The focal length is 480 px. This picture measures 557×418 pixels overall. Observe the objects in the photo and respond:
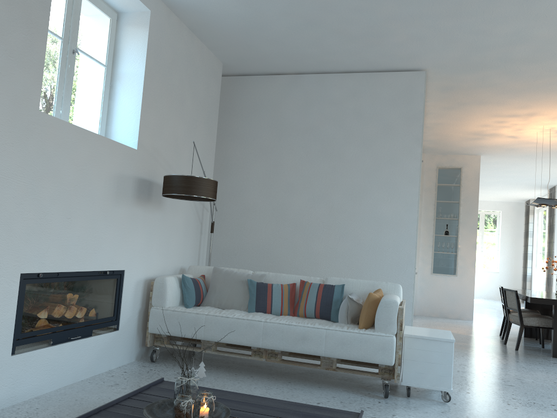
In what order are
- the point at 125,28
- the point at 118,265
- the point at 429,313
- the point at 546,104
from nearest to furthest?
the point at 118,265, the point at 125,28, the point at 546,104, the point at 429,313

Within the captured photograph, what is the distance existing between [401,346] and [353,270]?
5.81ft

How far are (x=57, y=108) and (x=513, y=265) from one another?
50.7 ft

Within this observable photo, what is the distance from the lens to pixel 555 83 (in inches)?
220

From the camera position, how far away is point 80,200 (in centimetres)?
346

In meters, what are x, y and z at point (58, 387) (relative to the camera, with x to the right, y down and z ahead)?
(-1.52, 1.19, 3.34)

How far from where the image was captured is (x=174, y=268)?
487 centimetres

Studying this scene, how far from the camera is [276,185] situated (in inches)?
228

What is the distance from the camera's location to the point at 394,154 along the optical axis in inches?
215

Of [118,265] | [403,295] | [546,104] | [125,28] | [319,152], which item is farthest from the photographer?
[546,104]

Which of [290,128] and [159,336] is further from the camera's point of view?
[290,128]

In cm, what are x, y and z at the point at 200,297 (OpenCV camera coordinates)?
(-73, 78, 455)

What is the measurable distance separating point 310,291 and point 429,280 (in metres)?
5.89

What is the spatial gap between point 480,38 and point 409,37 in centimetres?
66

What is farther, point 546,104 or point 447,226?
point 447,226

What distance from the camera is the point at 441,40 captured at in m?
4.71

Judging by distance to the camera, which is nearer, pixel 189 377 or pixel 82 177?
pixel 189 377

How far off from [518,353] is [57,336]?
5425mm

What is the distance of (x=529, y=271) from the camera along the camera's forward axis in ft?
48.2

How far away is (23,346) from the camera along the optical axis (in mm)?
3127

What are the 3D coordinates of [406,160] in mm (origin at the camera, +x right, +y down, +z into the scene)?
(1431, -615, 5409)

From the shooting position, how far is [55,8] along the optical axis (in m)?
3.55

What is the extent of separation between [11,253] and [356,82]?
413 cm
